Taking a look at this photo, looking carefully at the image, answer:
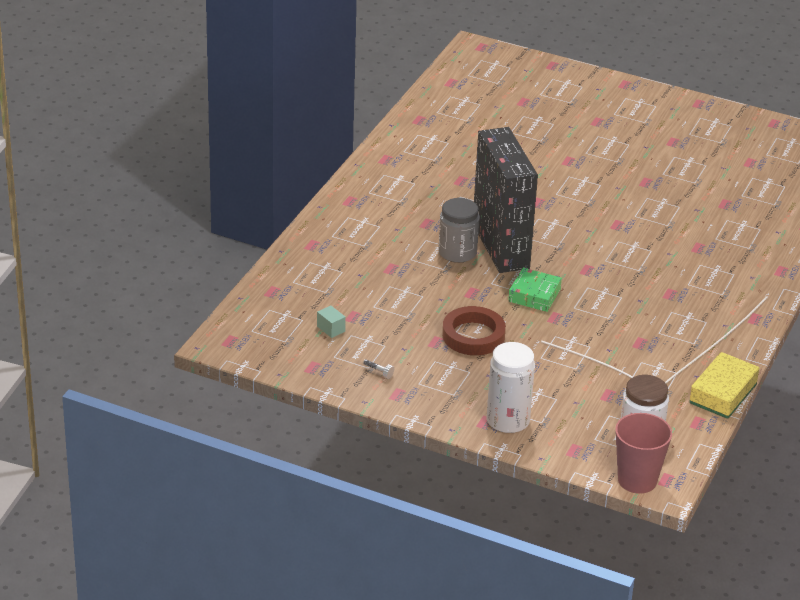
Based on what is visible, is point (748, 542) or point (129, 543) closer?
point (129, 543)

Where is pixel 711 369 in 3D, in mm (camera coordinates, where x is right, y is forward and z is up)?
(530, 3794, -118)

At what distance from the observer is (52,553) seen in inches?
179.66

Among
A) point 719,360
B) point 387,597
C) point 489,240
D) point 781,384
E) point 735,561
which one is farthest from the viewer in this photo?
point 781,384

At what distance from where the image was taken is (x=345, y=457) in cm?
483.0

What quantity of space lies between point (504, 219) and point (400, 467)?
38.69 inches

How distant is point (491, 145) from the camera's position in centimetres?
401.7

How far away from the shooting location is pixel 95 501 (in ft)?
11.871

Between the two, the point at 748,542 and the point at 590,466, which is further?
the point at 748,542

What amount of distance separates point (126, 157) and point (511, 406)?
7.589 ft

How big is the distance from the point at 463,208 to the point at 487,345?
30.7 cm

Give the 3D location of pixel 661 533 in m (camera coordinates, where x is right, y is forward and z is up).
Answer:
(0.547, 4.671, -0.489)

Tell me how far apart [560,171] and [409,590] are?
1.187m

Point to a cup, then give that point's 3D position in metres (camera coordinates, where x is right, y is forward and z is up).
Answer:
[641,450], at (0.381, 3.523, -0.238)

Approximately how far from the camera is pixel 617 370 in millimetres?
3842

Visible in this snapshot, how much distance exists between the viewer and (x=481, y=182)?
13.398 feet

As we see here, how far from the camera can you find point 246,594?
3.586 m

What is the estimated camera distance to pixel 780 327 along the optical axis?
3958 millimetres
